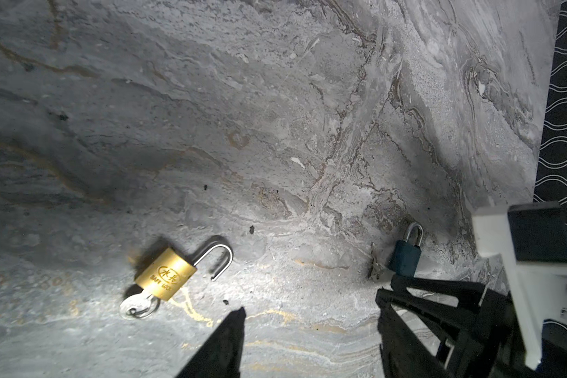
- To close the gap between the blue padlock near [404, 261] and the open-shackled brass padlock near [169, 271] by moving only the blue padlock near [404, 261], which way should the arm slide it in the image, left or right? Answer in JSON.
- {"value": "left"}
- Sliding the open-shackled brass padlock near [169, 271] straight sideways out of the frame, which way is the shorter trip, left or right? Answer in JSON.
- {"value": "left"}
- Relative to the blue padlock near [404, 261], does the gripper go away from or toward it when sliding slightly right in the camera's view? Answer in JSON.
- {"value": "toward"}
